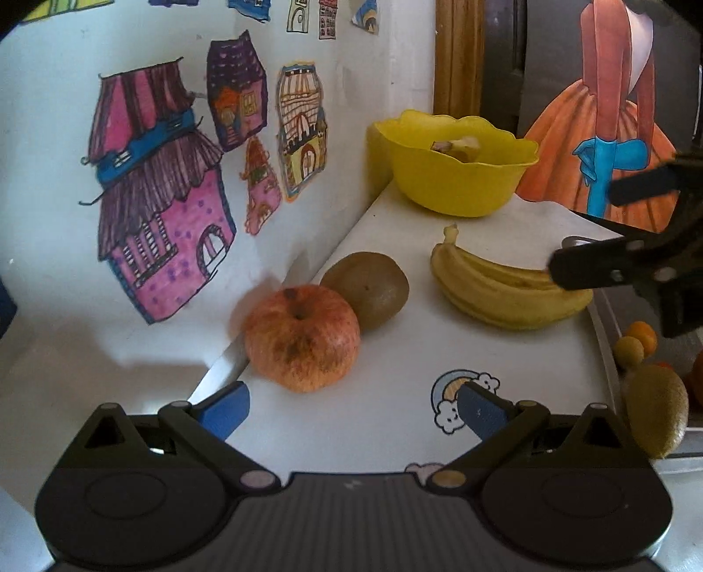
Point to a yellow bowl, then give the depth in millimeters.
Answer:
[453,170], 317 millimeters

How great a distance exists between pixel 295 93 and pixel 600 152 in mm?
789

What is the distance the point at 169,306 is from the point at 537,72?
0.803 metres

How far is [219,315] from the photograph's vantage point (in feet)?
0.554

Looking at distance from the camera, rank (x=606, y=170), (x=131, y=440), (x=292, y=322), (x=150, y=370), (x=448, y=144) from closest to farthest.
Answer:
(x=131, y=440) → (x=150, y=370) → (x=292, y=322) → (x=448, y=144) → (x=606, y=170)

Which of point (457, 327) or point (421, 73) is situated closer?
point (457, 327)

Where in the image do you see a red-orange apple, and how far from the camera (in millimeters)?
[303, 337], 166 millimeters

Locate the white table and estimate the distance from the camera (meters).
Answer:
(396, 409), 0.191 meters

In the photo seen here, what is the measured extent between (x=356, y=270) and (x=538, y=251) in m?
0.254

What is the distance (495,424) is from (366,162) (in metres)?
0.371

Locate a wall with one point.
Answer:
[53,198]

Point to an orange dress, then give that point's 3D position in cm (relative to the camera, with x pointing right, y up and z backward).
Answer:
(562,150), at (50.4, 37.2, -60.2)

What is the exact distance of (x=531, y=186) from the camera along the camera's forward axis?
684mm

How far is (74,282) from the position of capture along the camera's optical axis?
0.282 ft

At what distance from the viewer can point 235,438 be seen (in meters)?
0.171

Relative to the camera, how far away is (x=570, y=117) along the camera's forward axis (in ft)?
1.781

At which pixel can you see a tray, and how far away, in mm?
(609, 352), 200 mm

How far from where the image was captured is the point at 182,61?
0.099 metres

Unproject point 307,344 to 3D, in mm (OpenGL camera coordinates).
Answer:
(-24, -20, -166)

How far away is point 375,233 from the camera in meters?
0.361

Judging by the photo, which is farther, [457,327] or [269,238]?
[457,327]

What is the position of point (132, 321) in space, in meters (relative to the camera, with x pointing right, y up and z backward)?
(-0.094, -0.007, -0.116)

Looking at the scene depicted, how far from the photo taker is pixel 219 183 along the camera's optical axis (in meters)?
0.150
